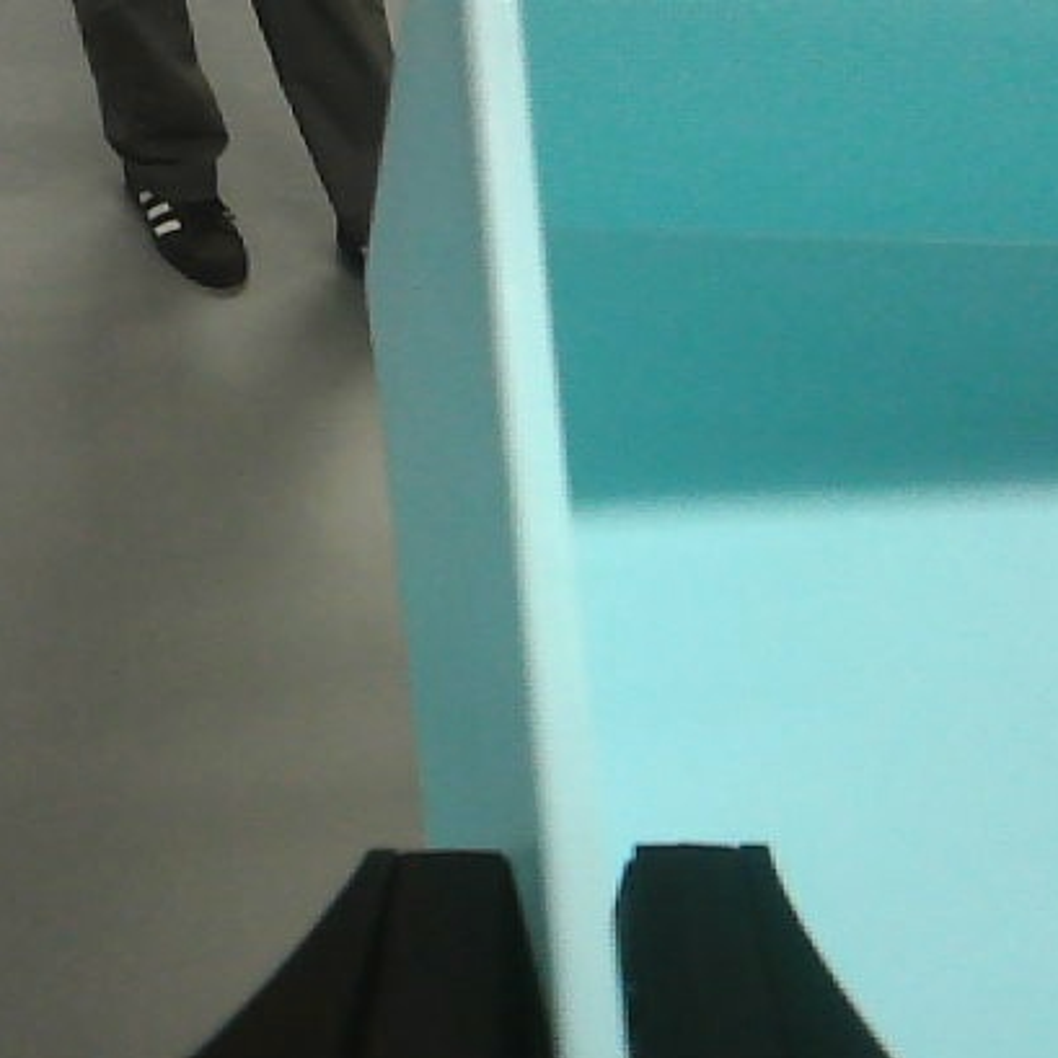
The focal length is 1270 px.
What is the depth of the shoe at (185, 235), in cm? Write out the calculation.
Real size: about 10.2 cm
Edge pixels: (158, 250), (229, 212)
Size in pixels = sqrt((229 - 158)^2 + (250 - 212)^2) = 81 px
Distance = focal length * real size / size in pixels = 1270 * 10.2 / 81 = 159.9 cm
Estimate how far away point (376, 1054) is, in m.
0.087
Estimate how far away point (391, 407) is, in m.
0.240
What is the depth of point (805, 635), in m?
0.235
